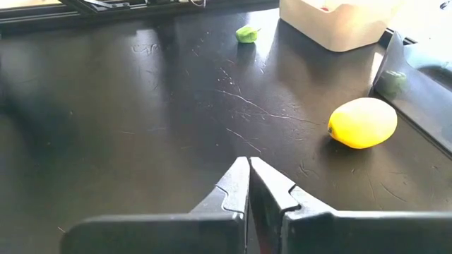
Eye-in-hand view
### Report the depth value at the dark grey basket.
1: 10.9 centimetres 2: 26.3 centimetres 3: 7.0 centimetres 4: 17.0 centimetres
2

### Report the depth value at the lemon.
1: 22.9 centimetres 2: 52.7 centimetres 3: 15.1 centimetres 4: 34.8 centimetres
1

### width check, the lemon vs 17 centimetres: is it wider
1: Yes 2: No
2

